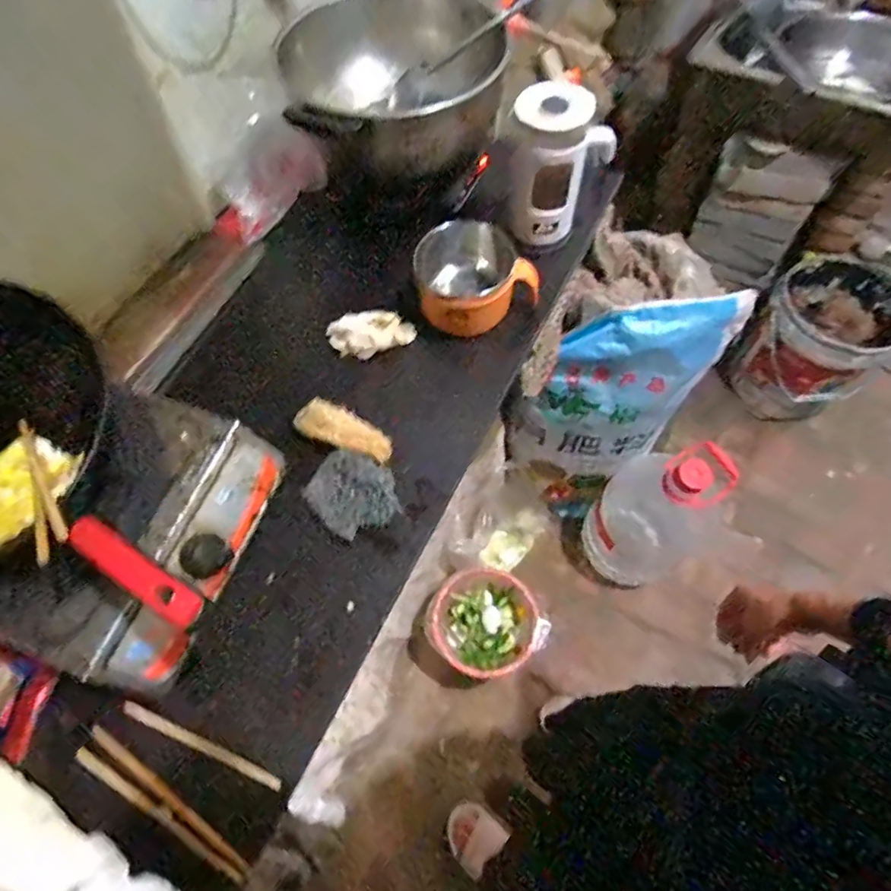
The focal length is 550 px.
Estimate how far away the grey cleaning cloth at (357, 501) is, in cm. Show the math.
Edges: (326, 457), (389, 524)
Real size ≈ 11.3 cm
Apparent size = √((389 - 326)² + (524 - 457)²) = 92 px
Depth = focal length · real size / apparent size = 550 · 11.3 / 92 = 67.6 cm
